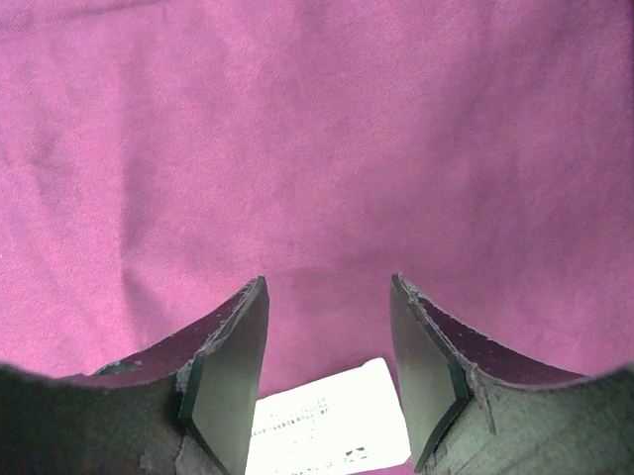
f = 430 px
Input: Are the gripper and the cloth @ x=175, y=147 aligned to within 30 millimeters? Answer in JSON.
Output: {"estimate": false}
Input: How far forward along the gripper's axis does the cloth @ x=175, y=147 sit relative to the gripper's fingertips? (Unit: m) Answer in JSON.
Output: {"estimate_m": 0.05}
